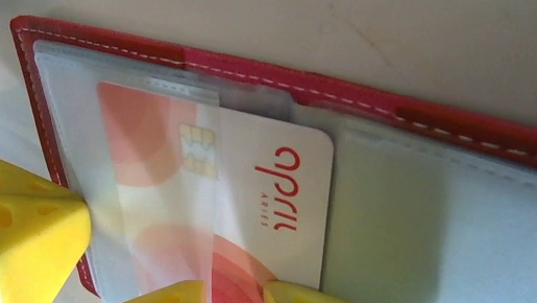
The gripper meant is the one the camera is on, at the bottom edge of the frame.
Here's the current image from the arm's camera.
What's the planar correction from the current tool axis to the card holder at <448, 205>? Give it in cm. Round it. 3cm right, then 4cm up
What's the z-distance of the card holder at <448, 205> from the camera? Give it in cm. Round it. 6cm
